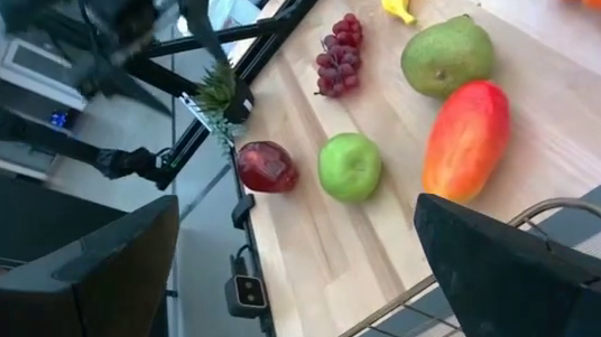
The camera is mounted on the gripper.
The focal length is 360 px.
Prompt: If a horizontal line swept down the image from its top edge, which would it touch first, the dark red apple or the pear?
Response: the pear

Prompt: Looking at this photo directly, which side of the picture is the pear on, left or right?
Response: right

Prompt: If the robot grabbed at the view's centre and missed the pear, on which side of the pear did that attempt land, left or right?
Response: left

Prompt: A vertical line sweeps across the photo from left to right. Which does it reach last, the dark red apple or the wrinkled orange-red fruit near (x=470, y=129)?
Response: the wrinkled orange-red fruit

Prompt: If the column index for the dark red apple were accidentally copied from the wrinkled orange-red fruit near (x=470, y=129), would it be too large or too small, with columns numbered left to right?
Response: too large

